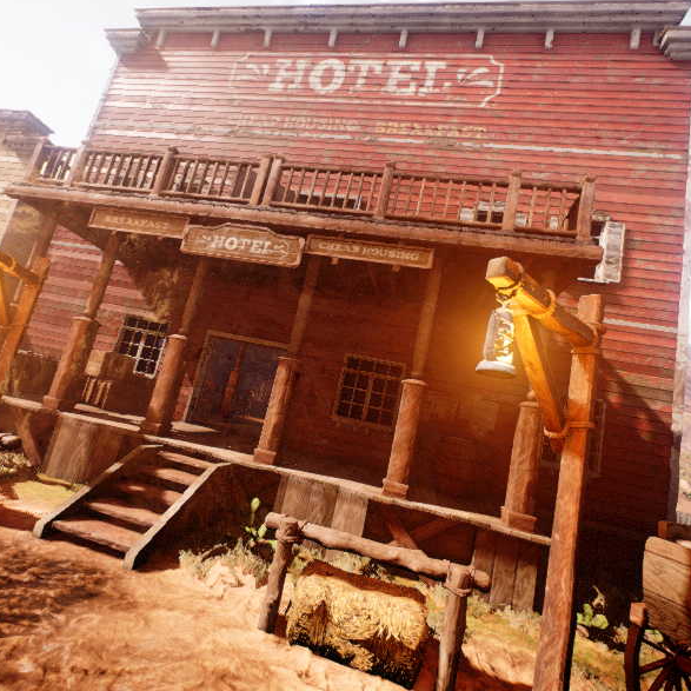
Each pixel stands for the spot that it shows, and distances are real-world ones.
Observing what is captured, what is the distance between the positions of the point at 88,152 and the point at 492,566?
9.69 metres

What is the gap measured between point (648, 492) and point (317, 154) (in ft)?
34.6

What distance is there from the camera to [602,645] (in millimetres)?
4187

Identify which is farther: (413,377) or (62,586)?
(413,377)

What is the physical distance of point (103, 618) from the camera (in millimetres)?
2898

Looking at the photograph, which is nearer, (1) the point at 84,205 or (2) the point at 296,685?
(2) the point at 296,685

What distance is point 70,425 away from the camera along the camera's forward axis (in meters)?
6.16

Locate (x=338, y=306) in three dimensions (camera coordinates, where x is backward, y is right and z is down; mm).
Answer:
(-8963, -173, -908)

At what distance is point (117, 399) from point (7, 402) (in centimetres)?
200

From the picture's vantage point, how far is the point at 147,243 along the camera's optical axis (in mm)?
8670

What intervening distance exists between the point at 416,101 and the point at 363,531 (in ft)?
33.5

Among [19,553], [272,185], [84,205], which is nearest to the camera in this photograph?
[19,553]

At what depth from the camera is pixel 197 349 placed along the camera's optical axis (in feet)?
30.6

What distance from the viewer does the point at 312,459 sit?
7265 mm

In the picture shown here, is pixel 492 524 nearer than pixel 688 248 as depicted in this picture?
Yes

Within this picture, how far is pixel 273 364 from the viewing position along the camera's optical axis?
21618 millimetres

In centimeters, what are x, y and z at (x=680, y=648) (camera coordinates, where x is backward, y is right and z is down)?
(-311, 279, 253)

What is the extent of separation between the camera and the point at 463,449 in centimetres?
656

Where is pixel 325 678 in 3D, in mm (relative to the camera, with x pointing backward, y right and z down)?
(-2737, -149, 2465)

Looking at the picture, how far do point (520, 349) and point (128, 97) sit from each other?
14137 mm

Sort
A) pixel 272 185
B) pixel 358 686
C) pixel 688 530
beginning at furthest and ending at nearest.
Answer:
pixel 272 185
pixel 688 530
pixel 358 686

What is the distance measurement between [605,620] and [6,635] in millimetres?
5537

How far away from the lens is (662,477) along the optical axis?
7.11m
